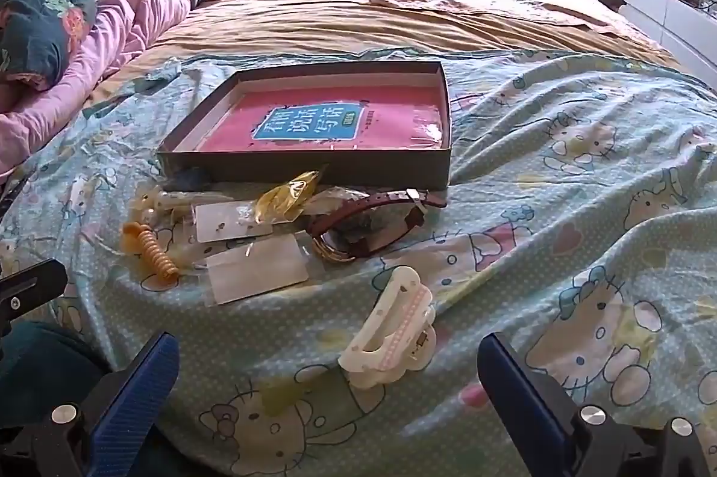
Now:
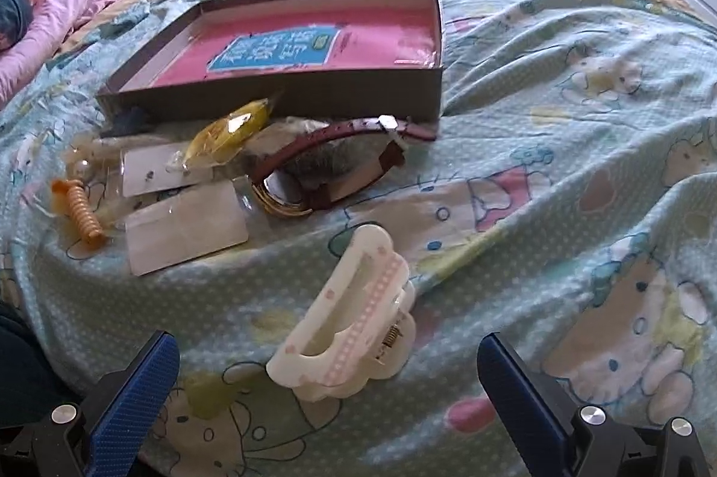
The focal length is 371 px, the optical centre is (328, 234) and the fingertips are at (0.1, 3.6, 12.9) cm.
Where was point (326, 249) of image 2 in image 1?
[370, 285]
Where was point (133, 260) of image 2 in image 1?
[216, 292]
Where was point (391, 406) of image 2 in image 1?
[420, 393]
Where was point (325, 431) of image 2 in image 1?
[371, 415]
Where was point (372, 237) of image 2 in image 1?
[406, 274]
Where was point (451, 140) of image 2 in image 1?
[456, 204]
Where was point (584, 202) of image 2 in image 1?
[556, 247]
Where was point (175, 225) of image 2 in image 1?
[249, 266]
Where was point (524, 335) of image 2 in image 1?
[511, 338]
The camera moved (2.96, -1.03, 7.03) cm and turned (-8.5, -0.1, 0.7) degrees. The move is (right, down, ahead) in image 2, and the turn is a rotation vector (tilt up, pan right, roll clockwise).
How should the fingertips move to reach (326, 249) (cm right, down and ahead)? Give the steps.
Same point in image 1: (370, 285)
Lens distortion: small
With the camera's turn undone = (370, 285) rotated by (8.5, 0.1, -0.7) degrees = (371, 229)
Disparity in x = 371 − 326 = 45 px
Pixels from centre = 371 − 328 = 43 px
Depth = (focal length × move right − pixels from centre × move ahead) ÷ disparity = (371 × 2.96 − 43 × 7.03) ÷ 45 = (1098.16 − 302.29) ÷ 45 = 795.87 ÷ 45 = 17.7 cm
Right of the camera = (x − centre x) × depth ÷ focal length = (326 − 328) × 17.7 ÷ 371 = -0.1 cm
Down from the camera = (y − centre y) × depth ÷ focal length = (249 − 234) × 17.7 ÷ 371 = 0.7 cm
From the fingertips = (right, down, depth) − fingertips = (-0.1, 0.7, 17.7) − (0.1, 3.6, 12.9) = (-0.2, -2.9, 4.8) cm
Between the fingers? no
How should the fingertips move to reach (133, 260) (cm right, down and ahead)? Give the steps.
Same point in image 1: (216, 292)
Lens distortion: too large to triangulate
Depth ≈ 18.7 cm
Right of the camera ≈ -10.9 cm
Down from the camera ≈ 1.5 cm
From the fingertips = (right, down, depth) − fingertips = (-10.9, 1.5, 18.7) − (0.1, 3.6, 12.9) = (-11.0, -2.1, 5.8) cm
Between the fingers? no
